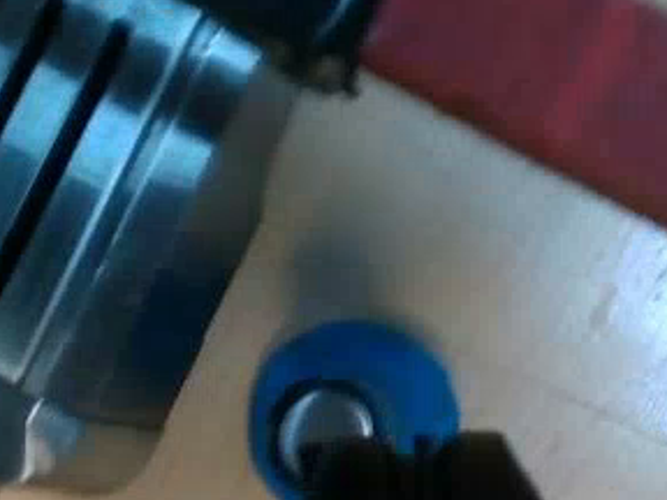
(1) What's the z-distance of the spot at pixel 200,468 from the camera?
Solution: Roughly 34.3 cm.
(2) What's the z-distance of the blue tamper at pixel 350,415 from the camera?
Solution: Roughly 27.3 cm.
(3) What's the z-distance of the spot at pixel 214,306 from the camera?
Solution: Roughly 33.0 cm.
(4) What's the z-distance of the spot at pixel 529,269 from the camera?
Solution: Roughly 33.8 cm.
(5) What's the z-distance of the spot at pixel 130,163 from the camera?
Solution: Roughly 29.7 cm.
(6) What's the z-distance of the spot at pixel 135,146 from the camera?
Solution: Roughly 29.7 cm.
